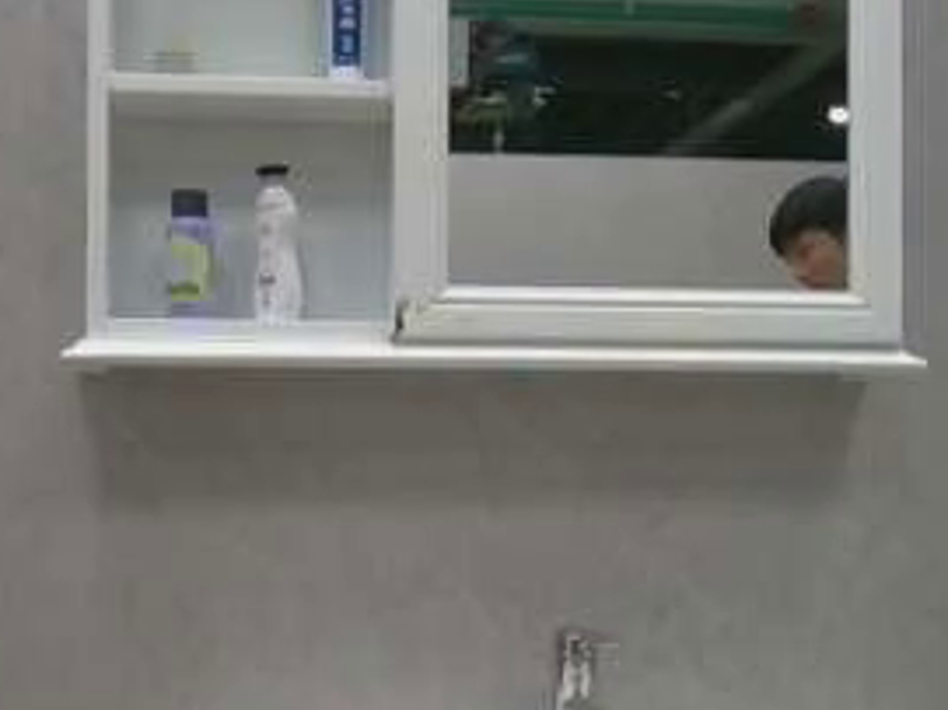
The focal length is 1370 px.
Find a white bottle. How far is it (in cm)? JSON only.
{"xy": [274, 208], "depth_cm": 126.1}
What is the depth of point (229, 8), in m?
1.333
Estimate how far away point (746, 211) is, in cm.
130.3
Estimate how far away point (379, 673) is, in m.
1.353
